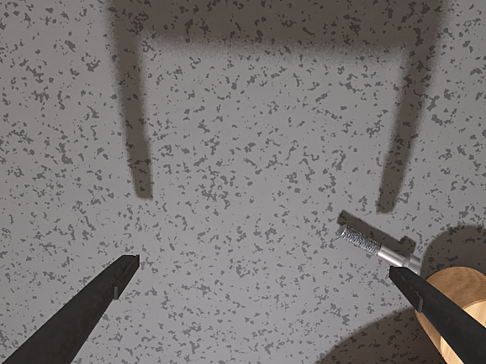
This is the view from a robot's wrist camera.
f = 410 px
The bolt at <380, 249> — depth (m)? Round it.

About 0.17 meters.

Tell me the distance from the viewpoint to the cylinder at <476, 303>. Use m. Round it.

Roughly 0.15 meters from the viewpoint.

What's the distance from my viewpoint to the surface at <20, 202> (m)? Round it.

Roughly 0.18 meters from the viewpoint.

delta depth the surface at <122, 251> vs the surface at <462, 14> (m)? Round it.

Close to 0.03 meters.

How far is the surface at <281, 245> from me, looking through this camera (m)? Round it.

0.18 meters, roughly.

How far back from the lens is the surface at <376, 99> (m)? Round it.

About 0.16 meters from the camera.

